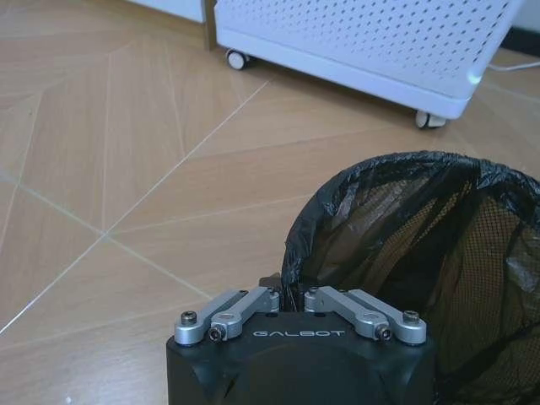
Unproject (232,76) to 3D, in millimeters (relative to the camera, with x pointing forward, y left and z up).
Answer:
(809, 95, 320)

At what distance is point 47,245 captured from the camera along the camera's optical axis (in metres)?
0.509

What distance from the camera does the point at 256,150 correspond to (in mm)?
655

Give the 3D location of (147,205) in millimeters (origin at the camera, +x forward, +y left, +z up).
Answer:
(562, 210, 4)

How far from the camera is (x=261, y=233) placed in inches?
21.21

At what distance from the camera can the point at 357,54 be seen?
0.642 meters

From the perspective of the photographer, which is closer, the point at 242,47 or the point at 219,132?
the point at 219,132

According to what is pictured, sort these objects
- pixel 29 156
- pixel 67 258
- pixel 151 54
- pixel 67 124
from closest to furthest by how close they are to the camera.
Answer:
pixel 67 258, pixel 29 156, pixel 67 124, pixel 151 54

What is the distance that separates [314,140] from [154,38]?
0.568m

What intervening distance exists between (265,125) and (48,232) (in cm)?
43.9

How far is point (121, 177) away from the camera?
598 mm

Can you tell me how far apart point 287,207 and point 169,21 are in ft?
2.451

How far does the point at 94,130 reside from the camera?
0.671 m

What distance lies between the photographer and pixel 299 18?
64.9 cm

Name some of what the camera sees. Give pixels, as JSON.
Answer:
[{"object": "trash bin", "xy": [405, 244]}]

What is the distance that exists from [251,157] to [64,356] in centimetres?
42.5

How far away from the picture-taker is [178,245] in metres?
0.518

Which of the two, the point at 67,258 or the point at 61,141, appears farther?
the point at 61,141
